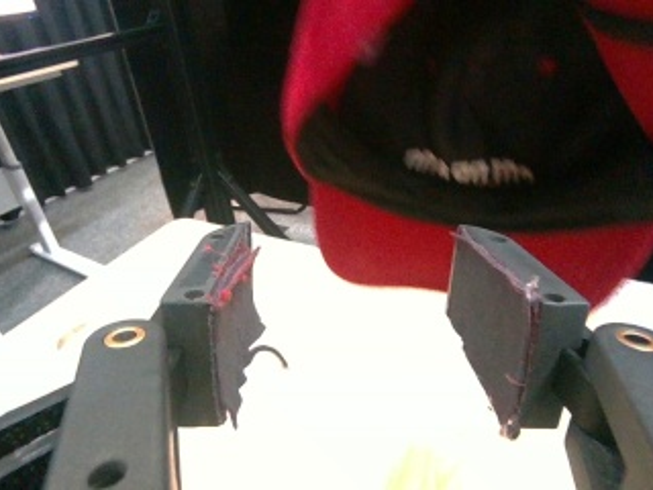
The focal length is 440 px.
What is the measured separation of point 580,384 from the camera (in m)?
0.072

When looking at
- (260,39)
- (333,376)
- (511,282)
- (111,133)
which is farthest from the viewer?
(111,133)

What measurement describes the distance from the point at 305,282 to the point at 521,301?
1.495 feet

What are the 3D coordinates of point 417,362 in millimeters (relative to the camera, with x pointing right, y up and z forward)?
(84, -109, 415)

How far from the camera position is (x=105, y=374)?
0.198 ft

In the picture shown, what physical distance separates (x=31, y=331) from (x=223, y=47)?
1222mm

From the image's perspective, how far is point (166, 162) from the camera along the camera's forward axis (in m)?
1.543

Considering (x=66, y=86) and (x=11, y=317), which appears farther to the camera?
(x=66, y=86)

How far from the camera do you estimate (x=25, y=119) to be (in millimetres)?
1958

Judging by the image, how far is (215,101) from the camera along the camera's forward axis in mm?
1517

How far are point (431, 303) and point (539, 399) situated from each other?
16.28 inches

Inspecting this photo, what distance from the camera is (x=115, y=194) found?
2.212 m

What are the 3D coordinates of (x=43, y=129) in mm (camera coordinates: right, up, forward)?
(-1350, 551, 2060)

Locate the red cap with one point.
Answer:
(492, 131)

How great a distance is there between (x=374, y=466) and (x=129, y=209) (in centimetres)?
201.7

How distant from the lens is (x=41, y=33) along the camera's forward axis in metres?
1.930

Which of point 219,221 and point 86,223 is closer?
point 219,221

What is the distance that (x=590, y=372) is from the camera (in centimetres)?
7.0
